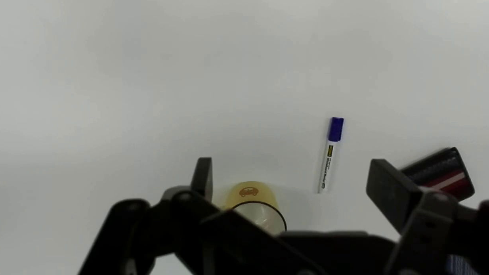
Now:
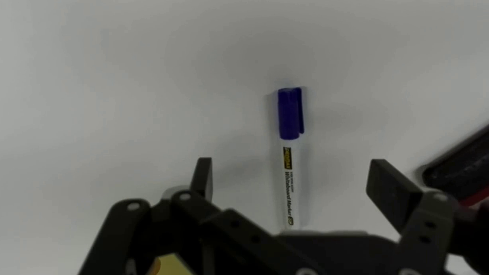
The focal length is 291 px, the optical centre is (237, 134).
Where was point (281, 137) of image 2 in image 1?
[329, 139]
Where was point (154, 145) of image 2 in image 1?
[265, 131]
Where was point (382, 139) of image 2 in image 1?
[376, 152]
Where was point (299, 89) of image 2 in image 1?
[342, 119]
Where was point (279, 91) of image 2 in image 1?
[332, 117]
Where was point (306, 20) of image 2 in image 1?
[351, 88]
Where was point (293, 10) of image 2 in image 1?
[347, 83]
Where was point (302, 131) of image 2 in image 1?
[339, 139]
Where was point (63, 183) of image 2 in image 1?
[212, 141]
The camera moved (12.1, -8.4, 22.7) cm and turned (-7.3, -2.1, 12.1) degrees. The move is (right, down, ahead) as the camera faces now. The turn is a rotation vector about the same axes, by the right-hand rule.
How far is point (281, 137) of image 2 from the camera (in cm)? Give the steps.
In image 1: (329, 139)
Lens distortion: small
With the camera's turn undone = (329, 139) rotated by (7.3, 2.1, -12.1) degrees = (337, 81)
Shift in x = 337 - 281 = 56 px
Pixels from centre = 337 - 237 = 100 px
Depth = (focal length * move right - pixels from centre * move ahead) / shift = (291 * 12.1 - 100 * 22.7) / 56 = (3521.1 - 2270) / 56 = 1251.1 / 56 = 22.3 cm
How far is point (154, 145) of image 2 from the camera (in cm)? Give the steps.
In image 1: (265, 131)
Lens distortion: small
With the camera's turn undone = (265, 131) rotated by (7.3, 2.1, -12.1) degrees = (271, 87)
Shift in x = 271 - 154 = 117 px
Pixels from centre = 271 - 237 = 34 px
Depth = (focal length * move right - pixels from centre * move ahead) / shift = (291 * 12.1 - 34 * 22.7) / 117 = (3521.1 - 771.8) / 117 = 2749.3 / 117 = 23.5 cm
